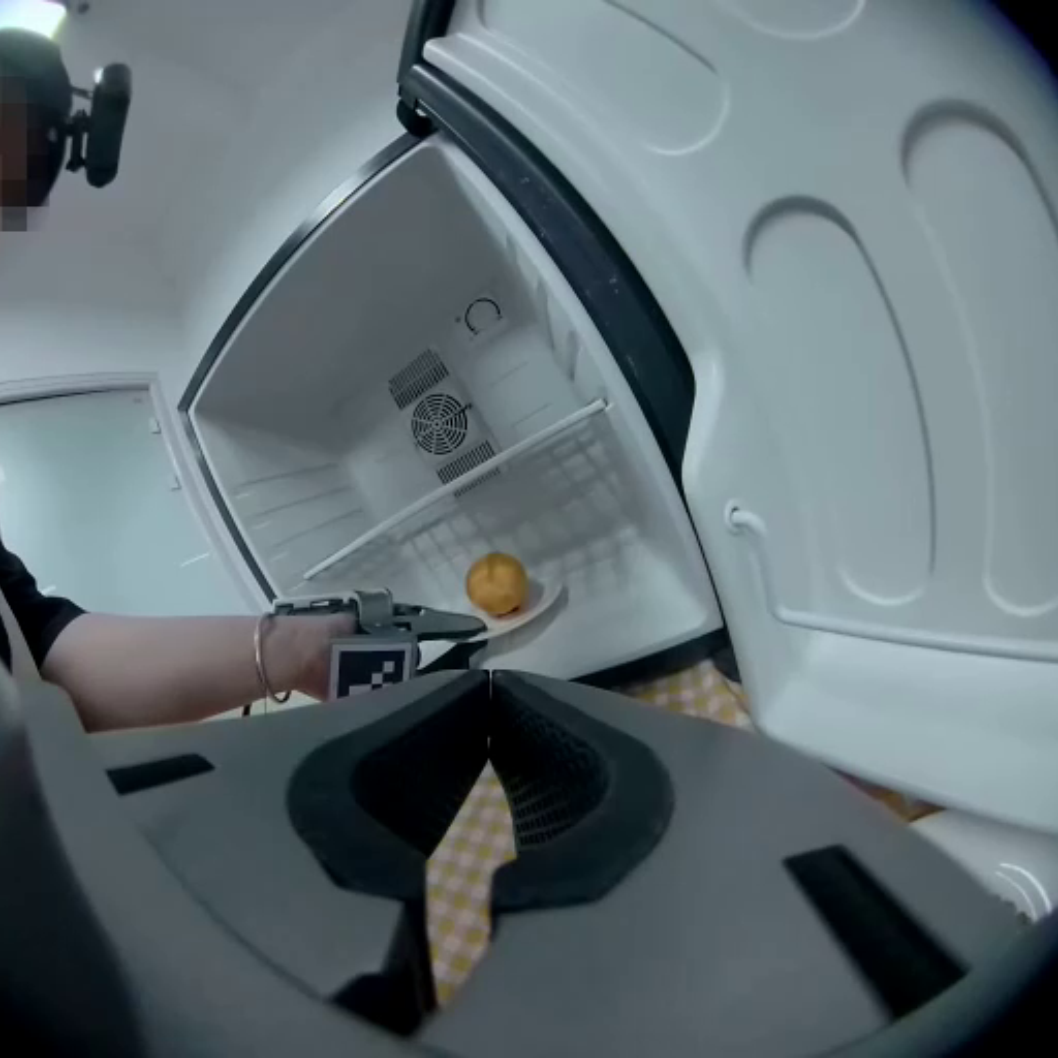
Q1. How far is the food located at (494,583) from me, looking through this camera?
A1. Estimated at 34.8 centimetres.

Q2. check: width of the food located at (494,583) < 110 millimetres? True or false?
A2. True

